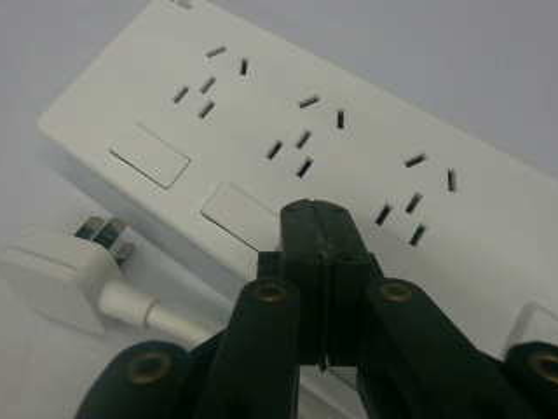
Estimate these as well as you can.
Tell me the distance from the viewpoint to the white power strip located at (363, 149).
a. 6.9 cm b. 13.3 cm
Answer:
b
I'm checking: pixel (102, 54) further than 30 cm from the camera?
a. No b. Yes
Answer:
a
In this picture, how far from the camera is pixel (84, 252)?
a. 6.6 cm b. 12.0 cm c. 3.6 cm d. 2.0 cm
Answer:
b
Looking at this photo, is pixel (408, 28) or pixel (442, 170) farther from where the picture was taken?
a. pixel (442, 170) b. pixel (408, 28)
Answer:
b
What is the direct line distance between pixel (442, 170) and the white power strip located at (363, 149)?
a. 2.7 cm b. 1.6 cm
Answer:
a
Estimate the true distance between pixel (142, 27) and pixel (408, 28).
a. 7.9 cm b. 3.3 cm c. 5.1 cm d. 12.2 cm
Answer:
d
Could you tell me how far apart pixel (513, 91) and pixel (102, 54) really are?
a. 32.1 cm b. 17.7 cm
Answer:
b
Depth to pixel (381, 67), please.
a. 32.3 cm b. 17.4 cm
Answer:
b
